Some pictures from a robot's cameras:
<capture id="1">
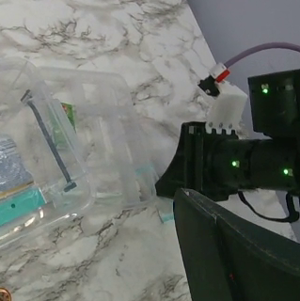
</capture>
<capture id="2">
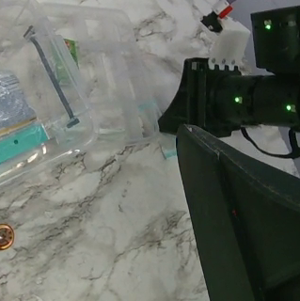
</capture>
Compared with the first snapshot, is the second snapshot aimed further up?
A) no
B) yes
A
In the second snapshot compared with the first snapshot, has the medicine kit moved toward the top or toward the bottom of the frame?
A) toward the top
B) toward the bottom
A
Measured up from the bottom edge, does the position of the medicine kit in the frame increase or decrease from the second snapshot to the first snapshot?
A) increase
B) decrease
B
